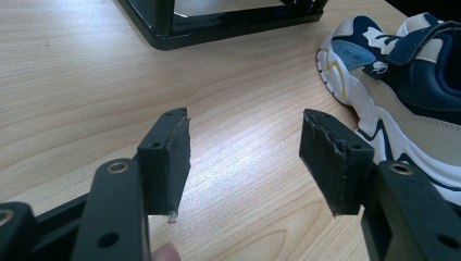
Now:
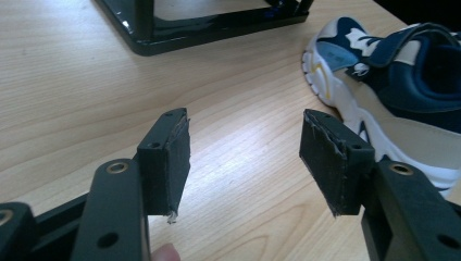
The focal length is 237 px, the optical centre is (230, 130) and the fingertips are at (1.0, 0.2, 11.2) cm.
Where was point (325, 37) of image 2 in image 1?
[341, 35]
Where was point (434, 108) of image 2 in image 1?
[458, 106]
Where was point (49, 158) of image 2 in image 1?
[69, 148]
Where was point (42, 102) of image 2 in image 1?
[65, 93]
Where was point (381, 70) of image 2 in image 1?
[400, 68]
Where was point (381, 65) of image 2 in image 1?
[401, 63]
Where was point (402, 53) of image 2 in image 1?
[424, 51]
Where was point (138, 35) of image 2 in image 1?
[157, 29]
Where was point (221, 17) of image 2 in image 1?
[236, 14]
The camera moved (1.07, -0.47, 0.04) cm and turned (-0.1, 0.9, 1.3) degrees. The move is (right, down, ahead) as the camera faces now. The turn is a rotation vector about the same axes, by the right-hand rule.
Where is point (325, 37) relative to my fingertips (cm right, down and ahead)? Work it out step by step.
Match in image 1: (341, 35)
Lens distortion: small
Without the rotation = (341, 35) rotated by (0.1, -0.9, -1.3) degrees = (334, 33)
Parallax in x = 334 - 325 = 9 px, too small to triangulate
Depth by eye ~ 26.1 cm
Right of the camera ~ 10.6 cm
Down from the camera ~ -10.4 cm
From the fingertips = (right, down, depth) - fingertips = (10.6, -10.4, 26.1) - (1.0, 0.2, 11.2) = (9.6, -10.6, 14.9) cm
If I closed now, would that point be between the fingertips? no
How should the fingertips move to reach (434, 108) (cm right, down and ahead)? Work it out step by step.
Match in image 1: (458, 106)
Lens distortion: small
Without the rotation = (458, 106) rotated by (0.1, -0.9, -1.3) degrees = (450, 101)
Parallax in x = 450 - 434 = 16 px
Pixels from centre = 450 - 230 = 220 px
Depth = (focal length * move right - pixels from centre * move ahead) / parallax = (237 * 1.07 - 220 * 0.04) / 16 = (253.59 - 8.8) / 16 = 244.79 / 16 = 15.3 cm
Right of the camera ~ 13.3 cm
Down from the camera ~ -1.5 cm
From the fingertips = (right, down, depth) - fingertips = (13.3, -1.5, 15.3) - (1.0, 0.2, 11.2) = (12.3, -1.7, 4.1) cm
If I closed now, would that point be between the fingertips? no
